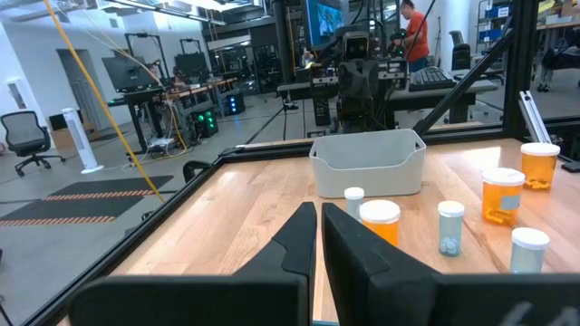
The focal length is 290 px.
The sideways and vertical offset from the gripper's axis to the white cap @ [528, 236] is 20.4 centimeters to the right and 9.5 centimeters down.
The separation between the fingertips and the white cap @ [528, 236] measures 25.9 centimeters.
